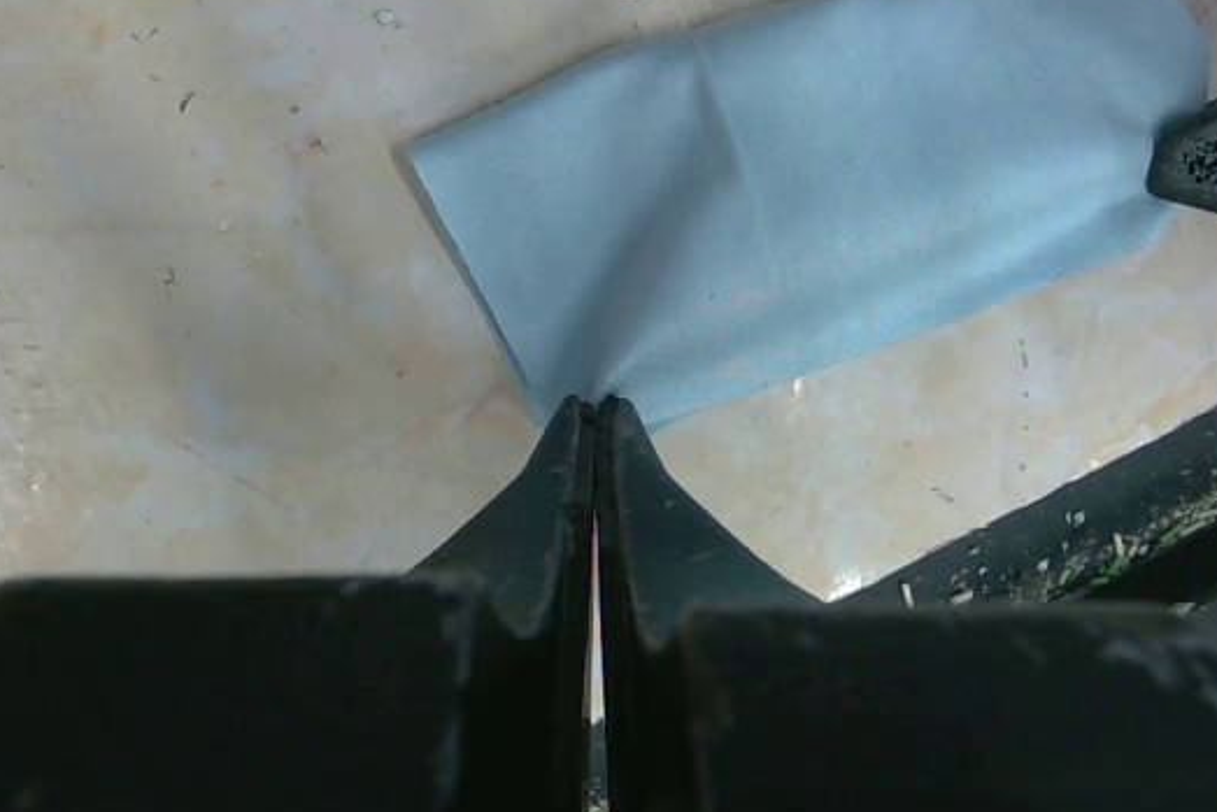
**Question:** width of the light-blue cloth?
a) 38 millimetres
b) 14 millimetres
c) 62 millimetres
d) 23 millimetres
**Answer:** c)

**Question:** Give me the range from the camera to the light-blue cloth.
a) 94 millimetres
b) 149 millimetres
**Answer:** b)

